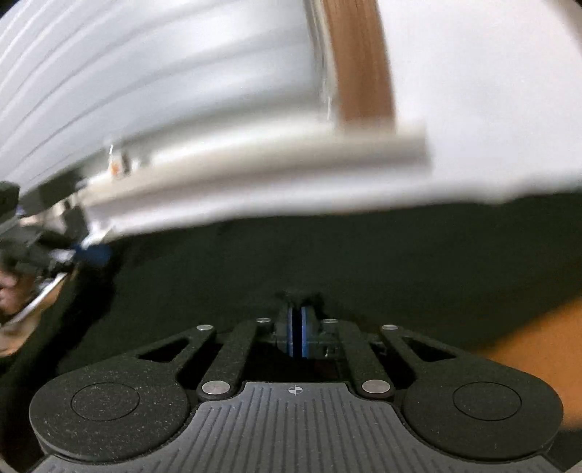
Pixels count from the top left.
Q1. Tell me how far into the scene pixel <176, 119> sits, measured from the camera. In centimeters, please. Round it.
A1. That's 41 cm.

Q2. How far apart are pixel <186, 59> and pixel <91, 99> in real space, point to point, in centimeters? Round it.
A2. About 25 cm apart.

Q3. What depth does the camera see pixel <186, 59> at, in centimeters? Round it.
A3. Approximately 36 cm.

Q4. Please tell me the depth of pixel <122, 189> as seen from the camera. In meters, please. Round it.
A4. Maybe 0.37 m.

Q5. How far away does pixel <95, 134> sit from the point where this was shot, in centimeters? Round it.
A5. Estimated at 43 cm.

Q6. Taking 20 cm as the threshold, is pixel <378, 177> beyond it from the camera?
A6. yes

